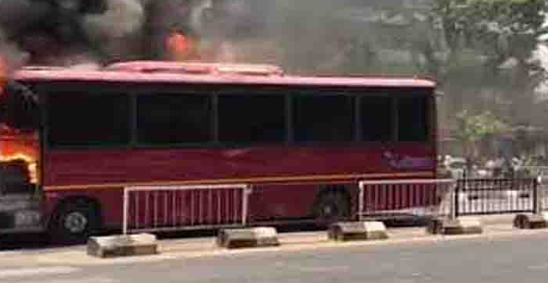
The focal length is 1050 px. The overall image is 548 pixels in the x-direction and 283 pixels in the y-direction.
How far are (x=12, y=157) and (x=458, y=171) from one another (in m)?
18.3

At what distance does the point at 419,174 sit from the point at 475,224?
78.0 inches

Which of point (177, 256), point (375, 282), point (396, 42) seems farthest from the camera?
point (396, 42)

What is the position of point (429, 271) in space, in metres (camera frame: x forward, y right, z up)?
(11.52, 1.68, -1.41)

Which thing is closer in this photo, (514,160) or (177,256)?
(177,256)

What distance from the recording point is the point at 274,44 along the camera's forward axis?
24235mm

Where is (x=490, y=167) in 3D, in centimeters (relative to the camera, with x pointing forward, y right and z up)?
(3579, 724, -86)

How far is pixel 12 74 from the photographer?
14.2 meters

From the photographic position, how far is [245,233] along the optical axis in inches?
541

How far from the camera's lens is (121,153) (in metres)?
14.8

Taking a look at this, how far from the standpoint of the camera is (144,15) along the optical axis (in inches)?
794

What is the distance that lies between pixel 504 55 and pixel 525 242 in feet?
59.2

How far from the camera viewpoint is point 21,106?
14115mm

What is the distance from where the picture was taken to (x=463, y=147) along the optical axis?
3570cm

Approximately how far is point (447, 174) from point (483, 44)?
1055 centimetres

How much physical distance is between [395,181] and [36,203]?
19.5 feet

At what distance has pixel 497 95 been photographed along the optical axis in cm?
3319

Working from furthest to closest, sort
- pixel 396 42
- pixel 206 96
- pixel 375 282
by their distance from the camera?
pixel 396 42 > pixel 206 96 > pixel 375 282

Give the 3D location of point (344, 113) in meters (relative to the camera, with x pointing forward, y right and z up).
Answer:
(16.86, 1.12, 0.45)

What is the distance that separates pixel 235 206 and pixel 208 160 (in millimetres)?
792

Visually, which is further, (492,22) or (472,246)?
(492,22)

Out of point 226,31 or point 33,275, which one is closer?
point 33,275

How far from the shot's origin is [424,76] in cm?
3133
